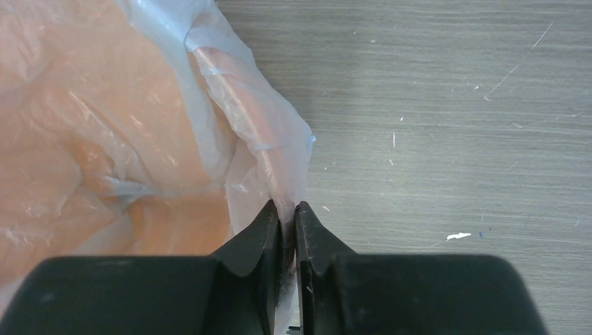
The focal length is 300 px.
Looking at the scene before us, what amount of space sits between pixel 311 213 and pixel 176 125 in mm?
205

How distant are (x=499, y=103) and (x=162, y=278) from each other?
0.399m

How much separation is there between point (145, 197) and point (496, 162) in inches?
15.69

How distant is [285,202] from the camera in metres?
0.124

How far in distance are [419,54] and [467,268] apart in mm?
344

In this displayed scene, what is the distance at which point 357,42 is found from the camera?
325 mm

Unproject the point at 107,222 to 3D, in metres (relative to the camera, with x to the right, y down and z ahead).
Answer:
(-0.178, 0.050, 0.290)

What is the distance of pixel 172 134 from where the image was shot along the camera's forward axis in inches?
11.28

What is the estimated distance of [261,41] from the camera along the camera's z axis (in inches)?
12.93

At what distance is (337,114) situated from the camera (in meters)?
0.345

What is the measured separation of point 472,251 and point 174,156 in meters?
0.374

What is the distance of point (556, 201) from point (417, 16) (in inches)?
10.90

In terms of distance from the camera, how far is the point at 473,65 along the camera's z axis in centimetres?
32.6

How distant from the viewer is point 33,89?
0.277 metres

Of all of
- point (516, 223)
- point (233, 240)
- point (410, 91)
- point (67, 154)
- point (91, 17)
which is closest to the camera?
point (233, 240)

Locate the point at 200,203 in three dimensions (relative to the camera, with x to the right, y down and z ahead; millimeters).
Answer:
(-98, 34, 323)

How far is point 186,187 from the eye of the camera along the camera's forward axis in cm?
31.7

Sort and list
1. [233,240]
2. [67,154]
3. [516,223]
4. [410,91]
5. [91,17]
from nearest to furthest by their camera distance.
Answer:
[233,240] < [91,17] < [67,154] < [410,91] < [516,223]

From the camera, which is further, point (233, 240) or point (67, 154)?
point (67, 154)

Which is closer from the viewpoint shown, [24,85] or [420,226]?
[24,85]

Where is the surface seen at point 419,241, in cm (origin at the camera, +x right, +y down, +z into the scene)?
(16.1, 8.9, 38.0)

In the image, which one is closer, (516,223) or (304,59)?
(304,59)

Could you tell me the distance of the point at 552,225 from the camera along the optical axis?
369 millimetres
